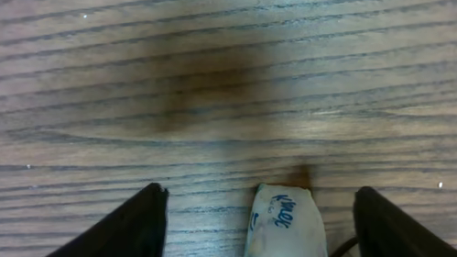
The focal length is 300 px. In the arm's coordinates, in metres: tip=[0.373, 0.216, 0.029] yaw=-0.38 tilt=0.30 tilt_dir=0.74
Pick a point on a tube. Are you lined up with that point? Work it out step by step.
Tube: at (284, 223)
Going straight down, the gripper lands at: (256, 159)
Offset right in the picture ≈ 0.006 m
Offset up in the picture ≈ -0.009 m
Picture right, in the arm's axes = (cos(yaw), sin(yaw)) = (cos(-0.38), sin(-0.38)) = (0.929, -0.371)
Picture up, in the arm's axes = (-sin(yaw), cos(yaw)) = (0.371, 0.929)
Move = offset right · picture right + offset up · picture up = 0.006 · (0.929, -0.371) + (-0.009) · (0.371, 0.929) = (0.002, -0.011) m
Goal = tip + move = (0.373, 0.216) + (0.002, -0.011) = (0.375, 0.205) m
Length of the move = √(0.002² + (-0.011)²) = 0.011 m
Lined up (within 0.02 m)? 0.011 < 0.02, so yes
